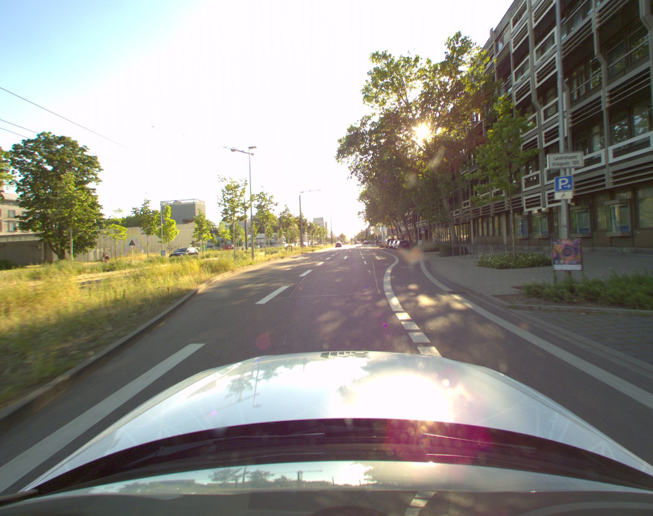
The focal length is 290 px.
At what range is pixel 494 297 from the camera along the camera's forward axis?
7102 mm

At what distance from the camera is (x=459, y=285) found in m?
9.45

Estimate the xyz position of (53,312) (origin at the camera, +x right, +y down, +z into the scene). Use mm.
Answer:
(-6193, 1213, 7149)

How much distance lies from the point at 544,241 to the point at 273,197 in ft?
72.0

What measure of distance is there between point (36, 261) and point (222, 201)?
40407 millimetres

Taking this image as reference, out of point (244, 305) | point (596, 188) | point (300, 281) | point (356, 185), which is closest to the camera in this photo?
point (244, 305)

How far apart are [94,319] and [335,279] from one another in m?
7.95

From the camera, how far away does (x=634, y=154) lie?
41.2 feet

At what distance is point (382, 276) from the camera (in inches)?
506

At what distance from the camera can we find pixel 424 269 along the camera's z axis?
15.2 metres

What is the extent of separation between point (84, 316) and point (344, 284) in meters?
7.12

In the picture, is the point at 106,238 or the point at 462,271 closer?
the point at 462,271

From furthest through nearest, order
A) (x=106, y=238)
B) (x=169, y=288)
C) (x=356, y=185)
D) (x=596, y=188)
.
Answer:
1. (x=106, y=238)
2. (x=356, y=185)
3. (x=596, y=188)
4. (x=169, y=288)

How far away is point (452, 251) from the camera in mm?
23476

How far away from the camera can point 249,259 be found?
953 inches

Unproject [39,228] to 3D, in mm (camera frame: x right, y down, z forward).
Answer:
(-36034, -3796, 38928)

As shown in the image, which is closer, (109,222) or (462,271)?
(462,271)

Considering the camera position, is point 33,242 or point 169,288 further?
point 33,242

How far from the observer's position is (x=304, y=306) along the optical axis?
7.36 metres

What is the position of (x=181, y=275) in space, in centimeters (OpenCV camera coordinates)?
(-542, 62, 1148)

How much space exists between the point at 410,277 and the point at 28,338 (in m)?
11.0

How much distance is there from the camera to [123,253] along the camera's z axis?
2080 inches

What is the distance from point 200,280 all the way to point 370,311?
27.1 feet
